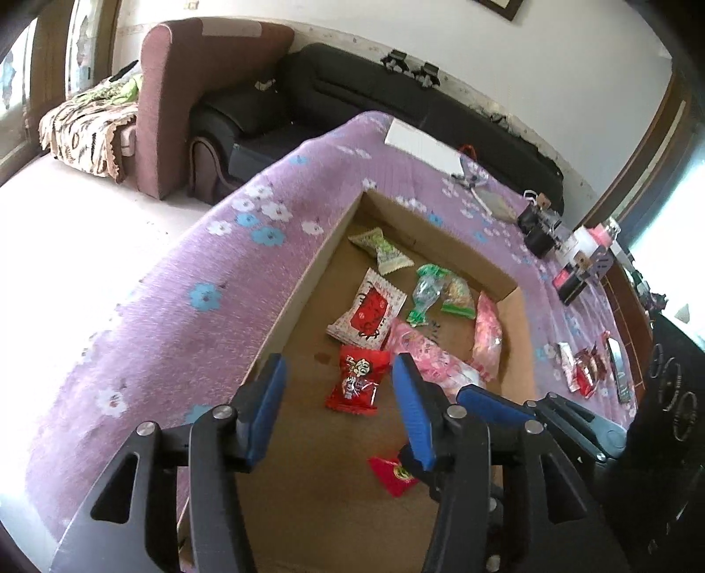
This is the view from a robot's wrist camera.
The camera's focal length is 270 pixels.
[request] Camera distance of the surface at (313, 200)? (Unit: inches)
[reply] 10.1 inches
[request] Judge whether the surface at (183, 243) lies more than 3.7 inches away from the camera. (yes/no)
[reply] yes
[request] Estimate how far from the lens the surface at (205, 110) is. (Unit: inches)
[reply] 35.3 inches
